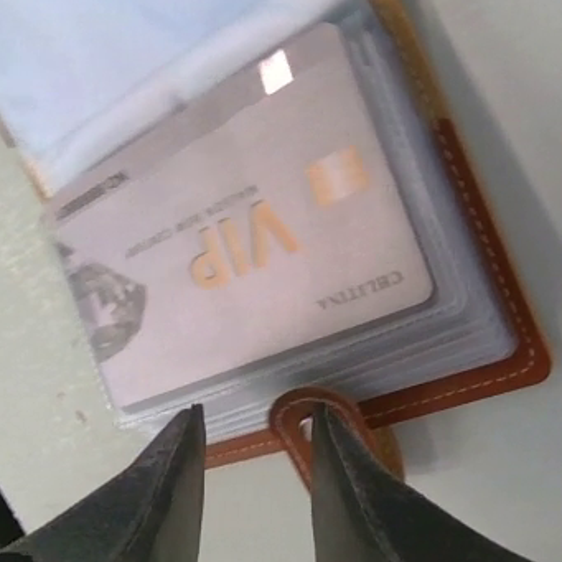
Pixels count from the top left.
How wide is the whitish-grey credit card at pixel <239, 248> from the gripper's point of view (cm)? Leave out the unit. 5.3
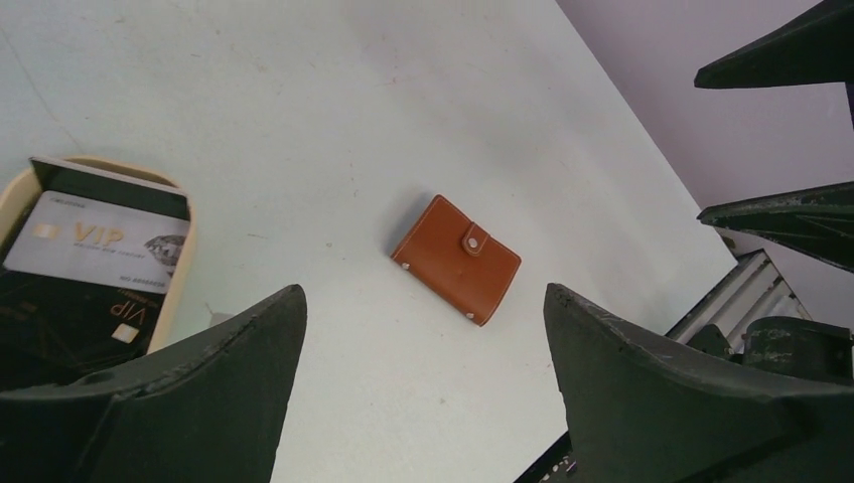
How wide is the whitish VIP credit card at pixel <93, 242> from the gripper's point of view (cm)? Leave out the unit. 5.4
